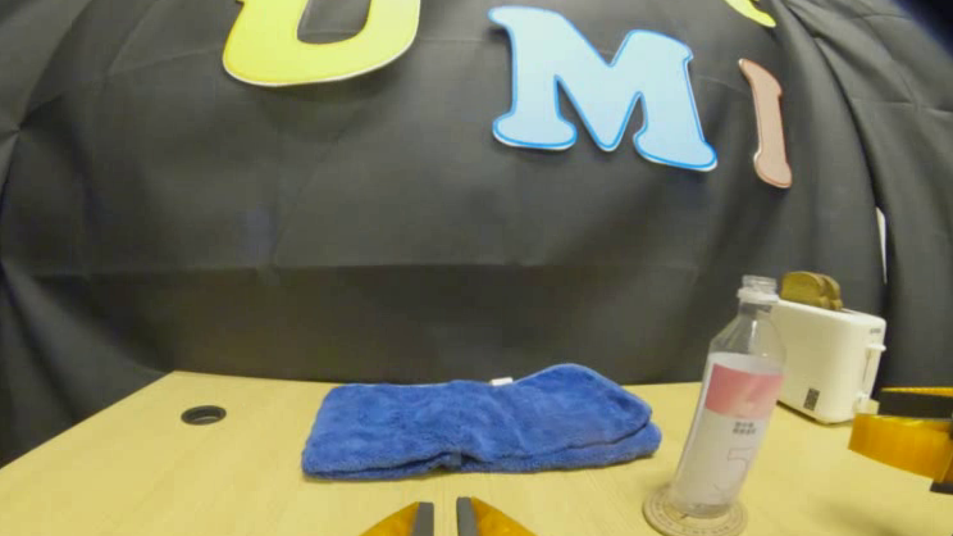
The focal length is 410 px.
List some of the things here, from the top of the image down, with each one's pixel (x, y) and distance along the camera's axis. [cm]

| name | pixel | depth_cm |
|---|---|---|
| blue letter M | [550, 55] | 50.3 |
| clear plastic bottle | [742, 380] | 21.9 |
| blue towel | [562, 416] | 41.3 |

